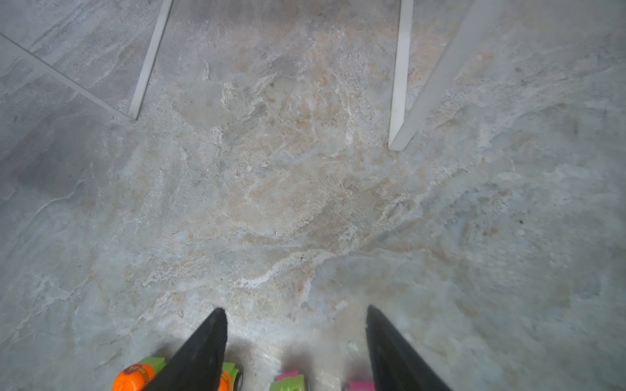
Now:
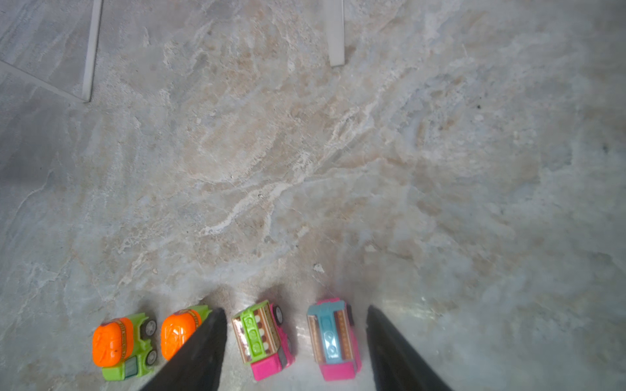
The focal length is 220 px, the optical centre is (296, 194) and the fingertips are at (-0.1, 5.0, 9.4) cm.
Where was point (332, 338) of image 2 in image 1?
out of view
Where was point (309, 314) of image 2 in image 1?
out of view
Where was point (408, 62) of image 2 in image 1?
[461, 163]
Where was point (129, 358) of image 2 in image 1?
out of view
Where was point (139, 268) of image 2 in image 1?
[164, 307]
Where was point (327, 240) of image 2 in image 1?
[364, 319]
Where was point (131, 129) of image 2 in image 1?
[177, 160]
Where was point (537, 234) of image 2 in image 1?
[564, 356]
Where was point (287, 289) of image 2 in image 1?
[319, 361]
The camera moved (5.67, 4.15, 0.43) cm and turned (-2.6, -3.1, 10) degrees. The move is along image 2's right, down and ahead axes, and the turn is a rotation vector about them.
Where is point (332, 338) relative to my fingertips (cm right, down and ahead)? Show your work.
In image 1: out of view, so can't triangulate
Depth by eye ≈ 13.7 cm
Right of the camera ≈ 2.3 cm
Down from the camera ≈ 8.4 cm
From the fingertips = (right, down, depth) − fingertips = (2.3, 8.4, 13.7) − (-0.1, 5.0, 9.4) = (2.4, 3.4, 4.3) cm
Between the fingers? no
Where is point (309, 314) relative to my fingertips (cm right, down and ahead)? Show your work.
In image 1: out of view, so can't triangulate
Depth by eye ≈ 14.4 cm
Right of the camera ≈ 0.9 cm
Down from the camera ≈ 7.3 cm
From the fingertips = (right, down, depth) − fingertips = (0.9, 7.3, 14.4) − (-0.1, 5.0, 9.4) = (1.0, 2.3, 5.0) cm
Between the fingers? no
